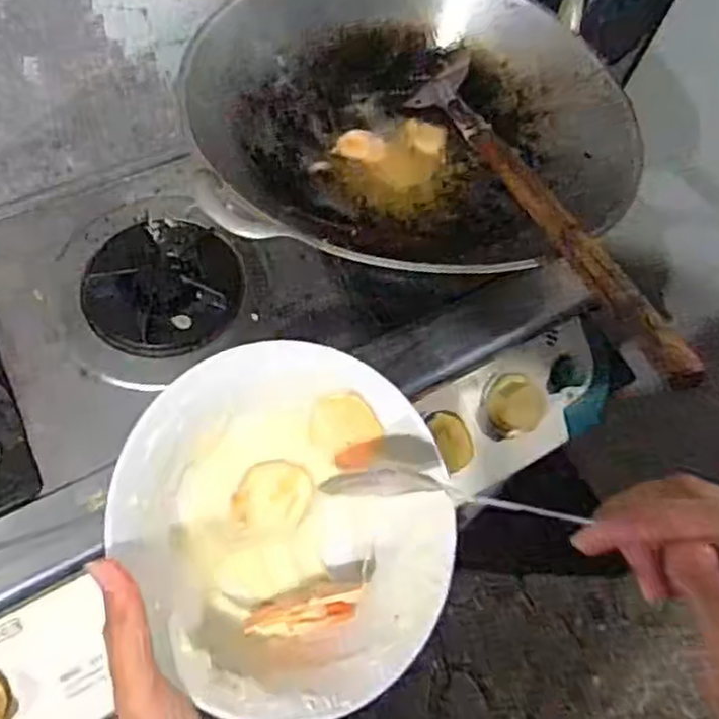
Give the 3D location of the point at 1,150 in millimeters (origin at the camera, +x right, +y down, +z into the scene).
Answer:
(-360, -209, 670)

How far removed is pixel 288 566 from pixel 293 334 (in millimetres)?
278

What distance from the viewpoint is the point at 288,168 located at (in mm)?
633

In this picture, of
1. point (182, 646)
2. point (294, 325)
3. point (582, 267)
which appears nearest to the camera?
point (182, 646)

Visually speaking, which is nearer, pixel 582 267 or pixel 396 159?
pixel 582 267

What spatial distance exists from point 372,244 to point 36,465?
0.32 meters

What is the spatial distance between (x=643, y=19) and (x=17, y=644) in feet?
3.15

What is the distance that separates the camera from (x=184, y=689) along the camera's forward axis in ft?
1.05

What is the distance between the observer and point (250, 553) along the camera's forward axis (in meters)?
0.38

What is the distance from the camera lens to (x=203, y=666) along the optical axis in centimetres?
33.4

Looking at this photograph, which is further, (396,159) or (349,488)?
(396,159)

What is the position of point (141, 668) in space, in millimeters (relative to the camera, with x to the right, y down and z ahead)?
(-90, 122, 309)

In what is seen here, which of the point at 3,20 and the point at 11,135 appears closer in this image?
the point at 3,20

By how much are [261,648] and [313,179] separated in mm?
408

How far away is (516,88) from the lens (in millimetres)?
694

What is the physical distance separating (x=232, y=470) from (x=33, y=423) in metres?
0.26

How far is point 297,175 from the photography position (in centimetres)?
63.4

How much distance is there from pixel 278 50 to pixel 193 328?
0.928 feet

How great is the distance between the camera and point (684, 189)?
1.03 metres

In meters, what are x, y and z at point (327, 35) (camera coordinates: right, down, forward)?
(-0.032, -0.323, 0.676)

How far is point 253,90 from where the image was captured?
2.100 ft

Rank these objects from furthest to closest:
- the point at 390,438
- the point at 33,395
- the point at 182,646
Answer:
the point at 33,395, the point at 390,438, the point at 182,646

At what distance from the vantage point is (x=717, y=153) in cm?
96.9
